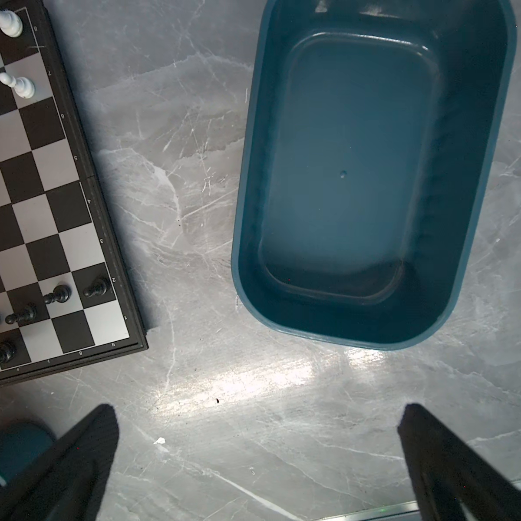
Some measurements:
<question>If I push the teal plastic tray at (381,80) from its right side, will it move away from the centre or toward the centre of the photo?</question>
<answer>toward the centre</answer>
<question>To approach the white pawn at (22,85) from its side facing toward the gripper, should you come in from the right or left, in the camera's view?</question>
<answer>right</answer>
